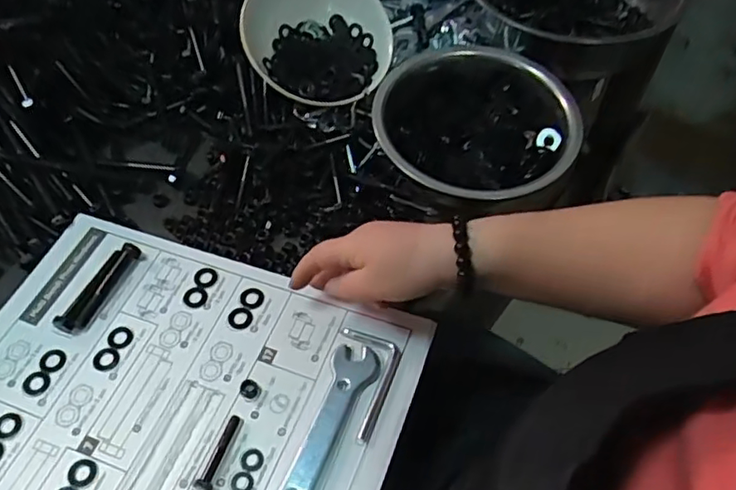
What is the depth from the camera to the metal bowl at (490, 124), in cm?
54.2
